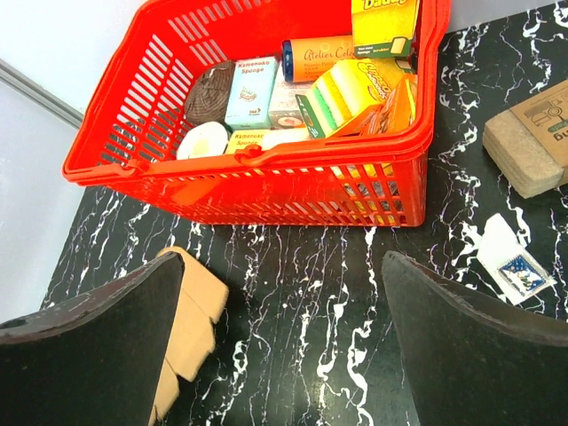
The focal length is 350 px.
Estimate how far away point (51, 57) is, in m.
0.712
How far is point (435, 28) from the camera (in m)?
0.264
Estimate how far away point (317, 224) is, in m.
0.505
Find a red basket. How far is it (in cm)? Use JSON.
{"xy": [335, 181], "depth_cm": 34.4}
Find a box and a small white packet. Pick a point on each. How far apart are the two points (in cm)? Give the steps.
Box: at (383, 22), depth ≈ 40.3 cm
Small white packet: at (516, 271), depth ≈ 37.9 cm
Difference in the image plane ≈ 31.9 cm
Depth difference = 40.3 - 37.9 = 2.4 cm
Straight-line distance = √(difference in the image plane² + depth difference²) = √(31.9² + 2.4²) = 32.0 cm
